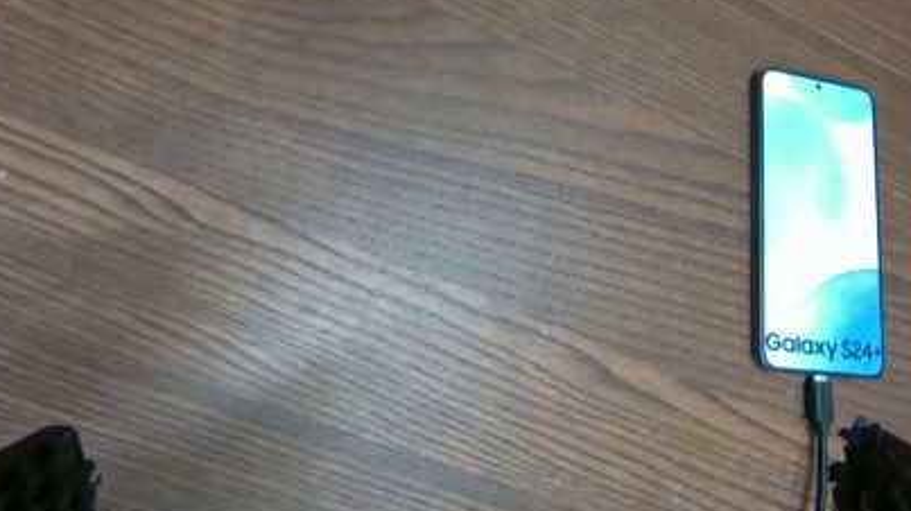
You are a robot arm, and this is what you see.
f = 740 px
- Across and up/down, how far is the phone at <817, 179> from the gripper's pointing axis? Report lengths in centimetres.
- It's 19.6 cm right and 8.2 cm down in the gripper's frame.
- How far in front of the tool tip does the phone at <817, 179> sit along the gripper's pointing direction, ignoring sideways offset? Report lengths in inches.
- Looks like 11.1 in.
